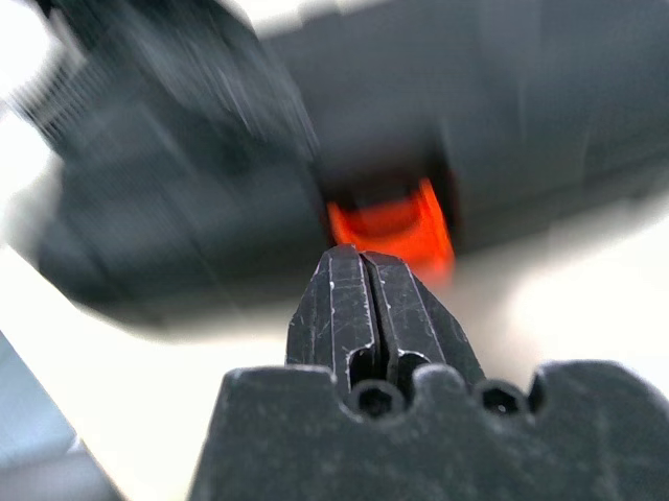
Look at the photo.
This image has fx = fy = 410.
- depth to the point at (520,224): 5.1 inches.
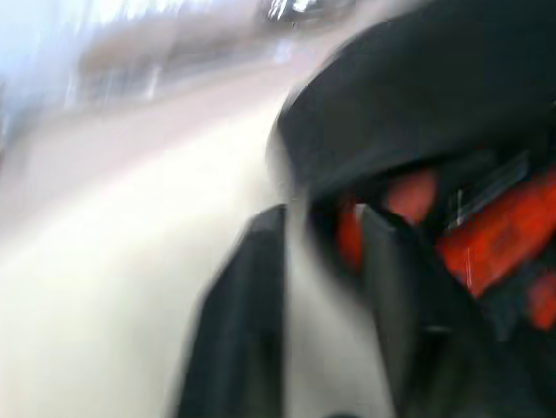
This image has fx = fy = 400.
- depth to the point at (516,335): 4.8 inches.
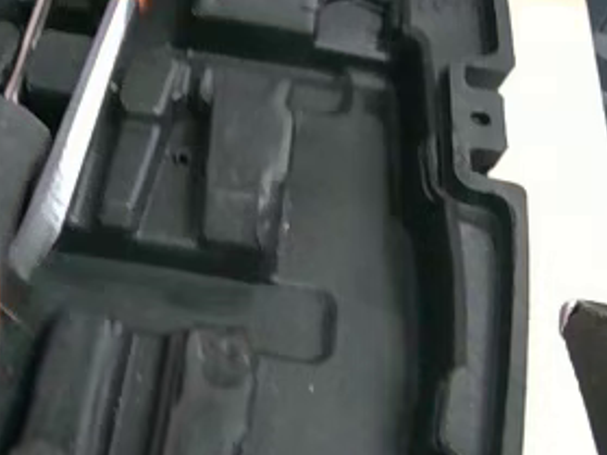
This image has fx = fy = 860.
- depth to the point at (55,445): 6.1 inches.
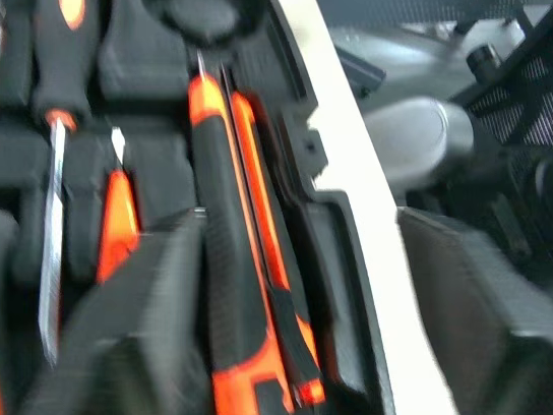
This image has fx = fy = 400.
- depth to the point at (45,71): 5.5 inches.
